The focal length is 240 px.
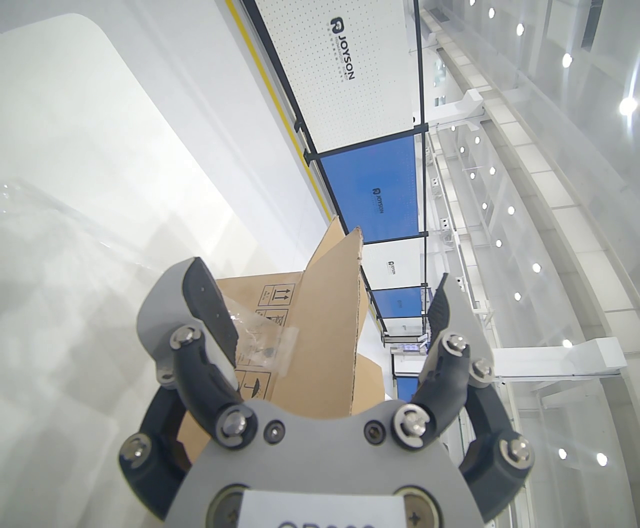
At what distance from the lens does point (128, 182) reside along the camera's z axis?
10.66 inches

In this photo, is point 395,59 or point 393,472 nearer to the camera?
point 393,472

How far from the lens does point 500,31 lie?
23.659ft

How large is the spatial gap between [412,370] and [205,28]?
27.431 ft

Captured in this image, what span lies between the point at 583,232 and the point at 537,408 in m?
5.430

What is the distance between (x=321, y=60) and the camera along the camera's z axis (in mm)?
1737

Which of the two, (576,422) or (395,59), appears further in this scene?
(576,422)

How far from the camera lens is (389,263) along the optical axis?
3.822 meters

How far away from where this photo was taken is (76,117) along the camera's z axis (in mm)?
222

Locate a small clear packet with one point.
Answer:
(262, 337)

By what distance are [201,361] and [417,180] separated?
281.7cm

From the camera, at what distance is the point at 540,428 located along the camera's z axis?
258.42 inches

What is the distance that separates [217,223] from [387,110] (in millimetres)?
2121

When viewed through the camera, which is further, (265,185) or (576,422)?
(576,422)

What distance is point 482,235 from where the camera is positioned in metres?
8.661

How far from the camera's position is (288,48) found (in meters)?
1.689

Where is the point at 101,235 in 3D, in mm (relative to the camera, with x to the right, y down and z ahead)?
(-239, -30, 240)

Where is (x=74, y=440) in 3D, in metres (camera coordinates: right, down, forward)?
(-0.232, 0.161, 0.195)
